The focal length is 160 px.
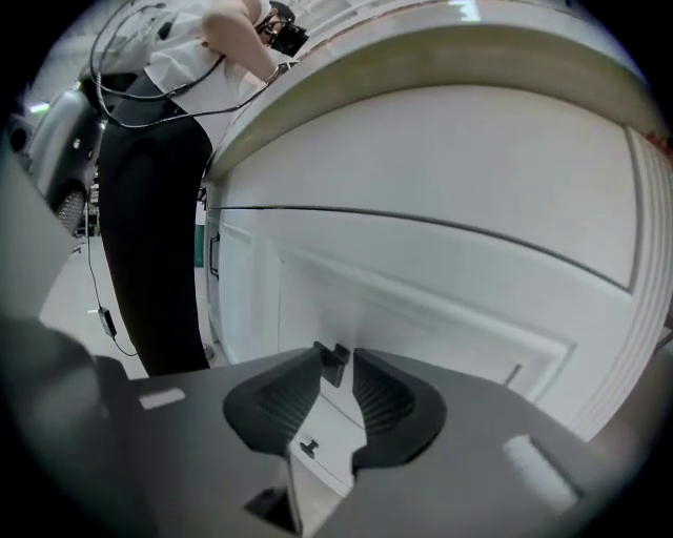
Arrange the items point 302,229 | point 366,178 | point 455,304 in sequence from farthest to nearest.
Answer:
1. point 302,229
2. point 366,178
3. point 455,304

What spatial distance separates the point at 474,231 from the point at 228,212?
1.247 ft

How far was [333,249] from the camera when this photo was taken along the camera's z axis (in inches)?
4.21

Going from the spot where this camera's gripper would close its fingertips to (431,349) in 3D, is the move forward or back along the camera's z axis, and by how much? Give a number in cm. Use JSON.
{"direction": "back", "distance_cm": 3.8}

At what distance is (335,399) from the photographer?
124 mm

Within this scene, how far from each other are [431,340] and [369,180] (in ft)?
0.299

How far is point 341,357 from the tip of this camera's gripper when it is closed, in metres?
0.024

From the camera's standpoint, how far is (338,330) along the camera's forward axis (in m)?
0.115

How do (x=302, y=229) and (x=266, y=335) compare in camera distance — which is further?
(x=266, y=335)

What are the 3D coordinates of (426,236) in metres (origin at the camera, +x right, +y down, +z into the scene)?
(0.041, -0.015, 0.067)

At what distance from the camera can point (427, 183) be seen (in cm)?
6.2

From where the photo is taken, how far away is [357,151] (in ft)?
0.275

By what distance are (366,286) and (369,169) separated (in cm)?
6.7

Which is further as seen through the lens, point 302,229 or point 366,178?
point 302,229

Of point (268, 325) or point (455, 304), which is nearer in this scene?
point (455, 304)

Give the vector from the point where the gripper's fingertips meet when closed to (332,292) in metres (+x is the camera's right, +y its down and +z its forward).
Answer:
(0.003, -0.036, 0.006)

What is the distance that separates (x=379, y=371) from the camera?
75 millimetres

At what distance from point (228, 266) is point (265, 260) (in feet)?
0.607

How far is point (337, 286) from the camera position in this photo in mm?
110

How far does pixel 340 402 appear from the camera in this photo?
12.1 cm

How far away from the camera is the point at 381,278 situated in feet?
0.279

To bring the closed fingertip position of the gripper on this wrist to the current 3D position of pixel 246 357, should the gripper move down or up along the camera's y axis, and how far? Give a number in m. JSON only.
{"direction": "down", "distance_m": 0.130}

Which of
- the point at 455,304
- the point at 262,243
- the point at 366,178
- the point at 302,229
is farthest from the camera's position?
the point at 262,243

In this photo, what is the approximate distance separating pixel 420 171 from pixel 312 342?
0.473 ft

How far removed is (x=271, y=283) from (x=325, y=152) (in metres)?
0.140

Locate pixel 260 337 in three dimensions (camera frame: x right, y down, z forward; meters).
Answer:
(-0.115, 0.103, 0.212)

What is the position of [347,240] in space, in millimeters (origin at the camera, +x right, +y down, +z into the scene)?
(6, -18, 99)
